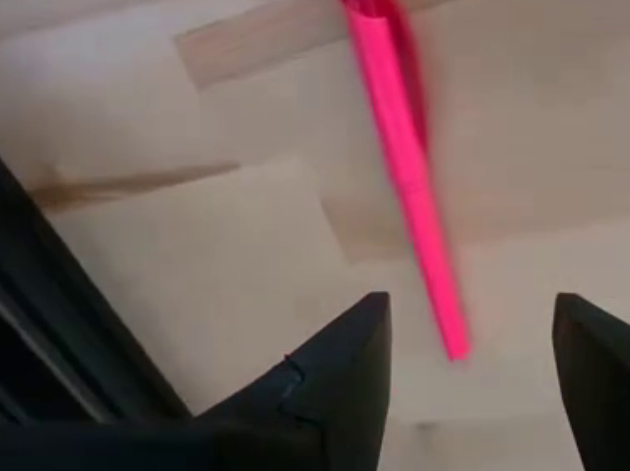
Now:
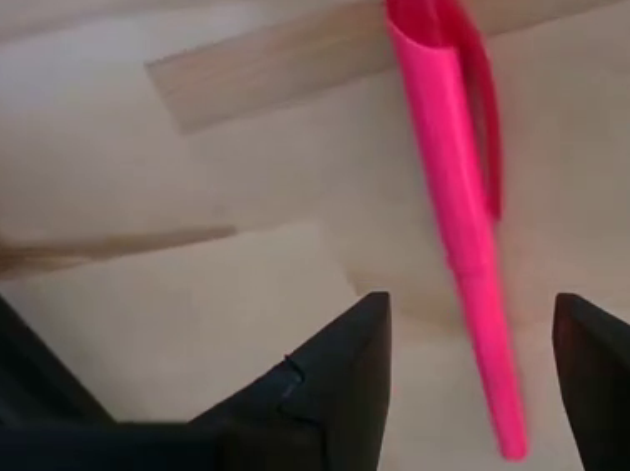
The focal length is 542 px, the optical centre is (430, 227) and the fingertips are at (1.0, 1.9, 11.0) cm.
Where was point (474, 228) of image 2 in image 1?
[413, 160]
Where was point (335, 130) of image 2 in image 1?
[309, 86]
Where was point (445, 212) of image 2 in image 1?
[390, 150]
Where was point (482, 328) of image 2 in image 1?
[422, 240]
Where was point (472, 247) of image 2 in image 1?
[412, 176]
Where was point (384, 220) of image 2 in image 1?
[346, 155]
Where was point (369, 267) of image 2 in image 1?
[337, 193]
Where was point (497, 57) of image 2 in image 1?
[418, 28]
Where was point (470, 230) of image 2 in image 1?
[410, 163]
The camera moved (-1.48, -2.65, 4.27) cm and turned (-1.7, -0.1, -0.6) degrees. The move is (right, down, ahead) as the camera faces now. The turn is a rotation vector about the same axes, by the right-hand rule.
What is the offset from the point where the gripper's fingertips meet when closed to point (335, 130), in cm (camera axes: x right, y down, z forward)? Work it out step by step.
Same point in image 1: (309, 86)
Lens distortion: small
Corrected for the turn = (309, 86) rotated by (1.7, 0.1, 0.6) degrees = (311, 67)
Disparity in y = 67 − 130 = -63 px
Pixels from centre = 67 − 227 = -160 px
Depth = (focal length × move down − pixels from centre × move ahead) / disparity = (542 × (-2.65) − (-160) × 4.27) / (-63) = (-1436.3 − (-683.2)) / (-63) = -753.1 / (-63) = 12.0 cm
Right of the camera = (x − centre x) × depth / focal length = (335 − 430) × 12.0 / 542 = -2.1 cm
Down from the camera = (y − centre y) × depth / focal length = (130 − 227) × 12.0 / 542 = -2.1 cm
Offset = (right, down, depth) − fingertips = (-2.1, -2.1, 12.0) − (1.0, 1.9, 11.0) = (-3.1, -4.0, 1.0) cm
Would the fingertips close on that exact spot? no
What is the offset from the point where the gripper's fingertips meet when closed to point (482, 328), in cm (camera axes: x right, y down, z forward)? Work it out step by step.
Same point in image 1: (422, 240)
Lens distortion: small
Corrected for the turn = (422, 240) rotated by (1.7, 0.1, 0.6) degrees = (423, 224)
Disparity in y = 224 − 328 = -104 px
Pixels from centre = 224 − 227 = -3 px
Depth = (focal length × move down − pixels from centre × move ahead) / disparity = (542 × (-2.65) − (-3) × 4.27) / (-104) = (-1436.3 − (-12.81)) / (-104) = -1423.49 / (-104) = 13.7 cm
Right of the camera = (x − centre x) × depth / focal length = (482 − 430) × 13.7 / 542 = 1.3 cm
Down from the camera = (y − centre y) × depth / focal length = (328 − 227) × 13.7 / 542 = 2.6 cm
Offset = (right, down, depth) − fingertips = (1.3, 2.6, 13.7) − (1.0, 1.9, 11.0) = (0.3, 0.7, 2.7) cm
Would the fingertips close on that exact spot? no
